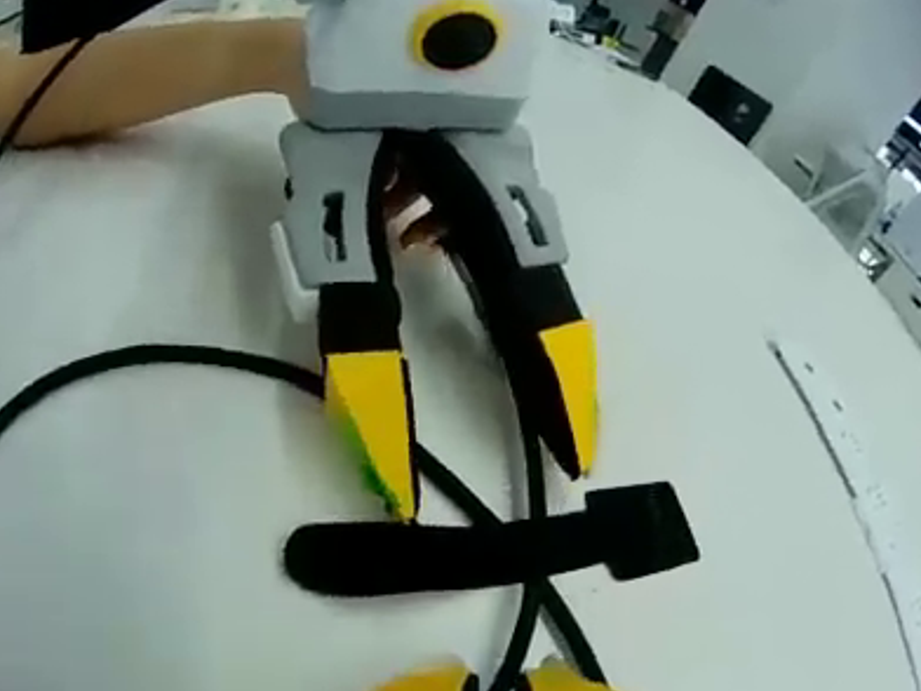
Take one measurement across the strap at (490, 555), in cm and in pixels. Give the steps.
Real span ≈ 2.4 cm
Edges: (485, 510), (494, 585)
Apparent span = √((494 - 485)² + (585 - 510)²) = 76 px
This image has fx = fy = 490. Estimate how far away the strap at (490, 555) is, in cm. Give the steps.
Distance = focal length × real span / apparent span = 490 × 2.4 / 76 = 15.5 cm
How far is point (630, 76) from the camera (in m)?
0.90
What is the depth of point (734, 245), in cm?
40.4
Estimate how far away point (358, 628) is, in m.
0.12
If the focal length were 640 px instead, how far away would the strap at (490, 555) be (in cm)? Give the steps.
Distance = focal length × real span / apparent span = 640 × 2.4 / 76 = 20.2 cm
